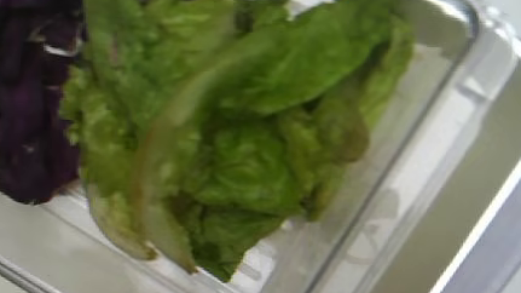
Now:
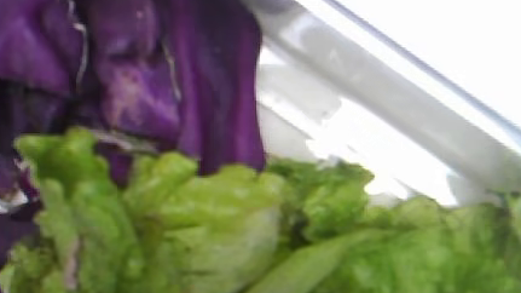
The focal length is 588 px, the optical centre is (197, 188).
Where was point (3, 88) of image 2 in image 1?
out of view
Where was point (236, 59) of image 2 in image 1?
out of view
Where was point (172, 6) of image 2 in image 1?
out of view
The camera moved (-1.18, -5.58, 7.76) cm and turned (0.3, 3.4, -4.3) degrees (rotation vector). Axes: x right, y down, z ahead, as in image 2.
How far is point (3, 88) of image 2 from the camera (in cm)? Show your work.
Match in image 1: out of view, so can't triangulate
Depth ≈ 11.9 cm
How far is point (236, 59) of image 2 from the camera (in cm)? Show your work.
Match in image 1: out of view, so can't triangulate
Depth ≈ 11.7 cm
